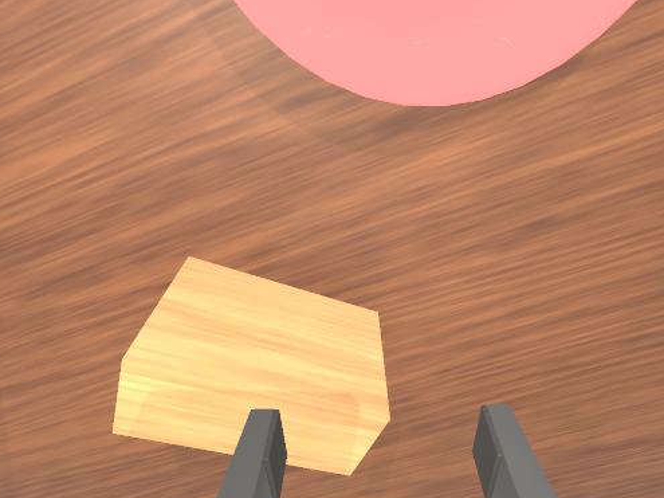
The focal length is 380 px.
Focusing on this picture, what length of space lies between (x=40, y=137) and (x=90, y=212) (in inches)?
1.25

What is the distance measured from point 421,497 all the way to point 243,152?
0.285 meters

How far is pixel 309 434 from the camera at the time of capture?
14.6cm

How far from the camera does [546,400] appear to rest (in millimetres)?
226

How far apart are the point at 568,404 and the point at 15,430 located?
0.339 m

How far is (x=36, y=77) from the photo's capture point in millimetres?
141

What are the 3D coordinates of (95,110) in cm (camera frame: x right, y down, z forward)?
(-8.4, -5.0, 14.6)

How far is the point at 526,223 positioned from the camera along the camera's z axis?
0.164 meters

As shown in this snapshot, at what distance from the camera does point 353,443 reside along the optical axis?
0.488 ft

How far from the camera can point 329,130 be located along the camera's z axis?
5.76 inches

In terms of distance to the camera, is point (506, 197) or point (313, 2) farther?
point (506, 197)

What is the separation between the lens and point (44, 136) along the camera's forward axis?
0.152 m

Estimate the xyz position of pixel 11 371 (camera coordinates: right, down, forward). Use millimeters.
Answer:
(-170, 65, 219)

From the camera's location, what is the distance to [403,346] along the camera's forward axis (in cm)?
20.5

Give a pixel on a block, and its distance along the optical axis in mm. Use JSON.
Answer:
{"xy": [255, 361], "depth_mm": 142}

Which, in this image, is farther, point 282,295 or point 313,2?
point 282,295

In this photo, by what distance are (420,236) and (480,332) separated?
0.070m
